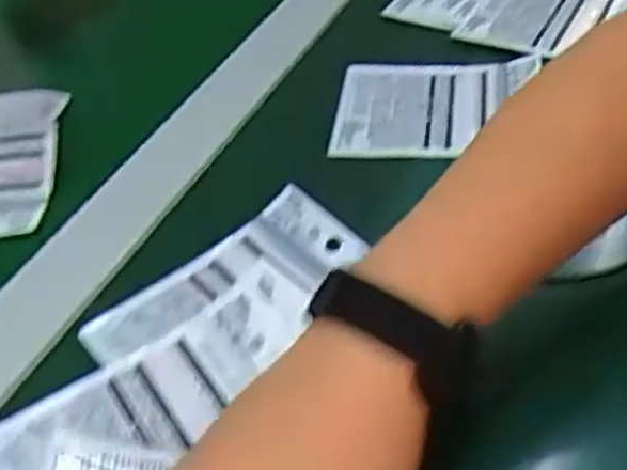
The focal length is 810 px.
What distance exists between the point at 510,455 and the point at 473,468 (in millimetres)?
18

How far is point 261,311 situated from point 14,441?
0.401 ft

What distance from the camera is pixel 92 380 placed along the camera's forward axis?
0.413m

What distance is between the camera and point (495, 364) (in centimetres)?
38.0

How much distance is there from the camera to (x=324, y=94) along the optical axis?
0.567m

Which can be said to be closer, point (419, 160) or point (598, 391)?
point (598, 391)

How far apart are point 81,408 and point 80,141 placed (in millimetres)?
244

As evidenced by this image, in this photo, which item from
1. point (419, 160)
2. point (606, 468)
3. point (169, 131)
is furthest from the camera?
point (169, 131)

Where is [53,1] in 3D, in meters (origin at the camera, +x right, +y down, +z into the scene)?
(-0.259, -0.237, 0.862)

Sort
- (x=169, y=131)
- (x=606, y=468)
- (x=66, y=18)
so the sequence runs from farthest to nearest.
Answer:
(x=66, y=18) → (x=169, y=131) → (x=606, y=468)

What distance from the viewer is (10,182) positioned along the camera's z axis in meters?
0.545

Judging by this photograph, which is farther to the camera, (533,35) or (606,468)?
(533,35)

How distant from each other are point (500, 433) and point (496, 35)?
0.319 meters

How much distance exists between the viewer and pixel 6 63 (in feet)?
3.028

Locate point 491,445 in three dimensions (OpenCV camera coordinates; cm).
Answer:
(8.5, 10.1, 38.1)

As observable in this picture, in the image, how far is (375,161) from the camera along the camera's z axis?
1.667ft

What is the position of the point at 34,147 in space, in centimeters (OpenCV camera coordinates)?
(-17.7, -5.7, 55.3)

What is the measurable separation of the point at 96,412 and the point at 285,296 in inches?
4.00

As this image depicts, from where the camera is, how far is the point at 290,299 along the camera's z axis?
0.416 m

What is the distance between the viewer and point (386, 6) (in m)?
0.629

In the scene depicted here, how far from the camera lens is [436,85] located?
21.78 inches

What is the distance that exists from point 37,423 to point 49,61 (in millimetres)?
630
